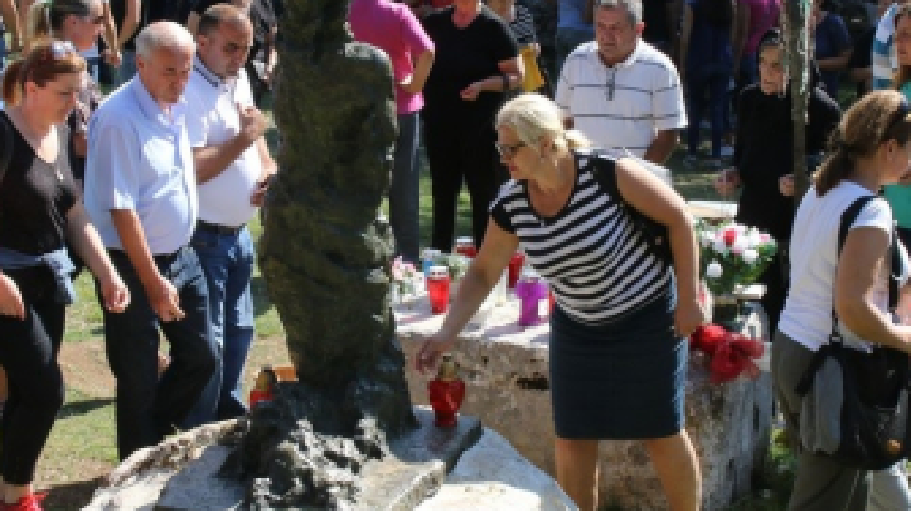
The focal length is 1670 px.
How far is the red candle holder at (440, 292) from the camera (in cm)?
743.8
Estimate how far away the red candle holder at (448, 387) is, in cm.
585.9
